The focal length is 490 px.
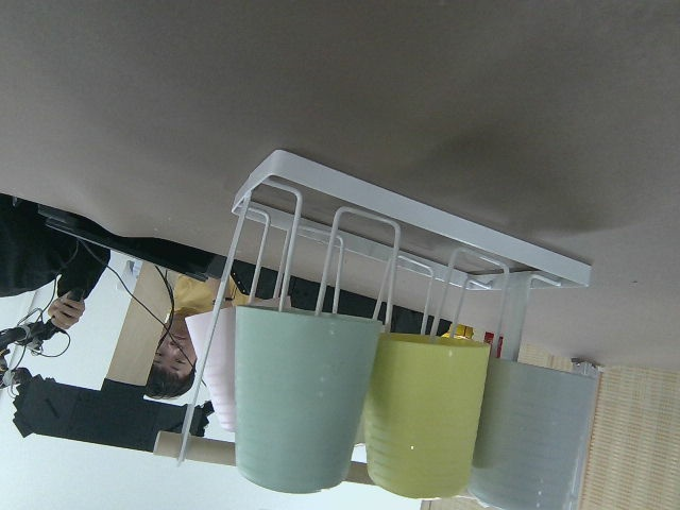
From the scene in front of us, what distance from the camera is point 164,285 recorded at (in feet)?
4.165

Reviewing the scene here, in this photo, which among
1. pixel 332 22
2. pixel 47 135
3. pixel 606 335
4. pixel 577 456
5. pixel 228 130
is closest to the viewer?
pixel 332 22

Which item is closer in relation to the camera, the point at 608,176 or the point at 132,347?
the point at 608,176

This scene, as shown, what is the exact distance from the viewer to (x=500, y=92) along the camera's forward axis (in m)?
0.165

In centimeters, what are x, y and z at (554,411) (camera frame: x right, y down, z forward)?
(11.7, 8.4, 27.0)

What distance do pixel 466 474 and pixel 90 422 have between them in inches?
45.68

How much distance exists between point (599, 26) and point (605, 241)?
0.600 ft

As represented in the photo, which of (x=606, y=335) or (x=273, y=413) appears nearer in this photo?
(x=273, y=413)

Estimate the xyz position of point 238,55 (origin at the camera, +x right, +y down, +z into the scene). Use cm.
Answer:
(-3.7, -7.4, 18.1)

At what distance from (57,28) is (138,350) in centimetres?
115.7

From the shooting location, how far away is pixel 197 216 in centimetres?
48.4

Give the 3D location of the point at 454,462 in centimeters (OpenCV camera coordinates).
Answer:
(5.9, 10.7, 25.8)

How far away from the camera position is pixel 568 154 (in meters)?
0.194

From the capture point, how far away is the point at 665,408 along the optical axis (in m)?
1.215

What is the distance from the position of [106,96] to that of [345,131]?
0.406 feet

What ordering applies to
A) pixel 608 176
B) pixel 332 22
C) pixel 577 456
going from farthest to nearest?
pixel 577 456 > pixel 608 176 > pixel 332 22

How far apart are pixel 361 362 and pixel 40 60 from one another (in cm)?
20.2

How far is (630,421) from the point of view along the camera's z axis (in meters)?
1.263

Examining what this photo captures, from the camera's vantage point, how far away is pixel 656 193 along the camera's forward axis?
20.9 centimetres

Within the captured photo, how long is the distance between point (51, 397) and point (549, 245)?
4.003ft

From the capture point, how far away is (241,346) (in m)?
0.239

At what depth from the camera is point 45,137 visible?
343 mm
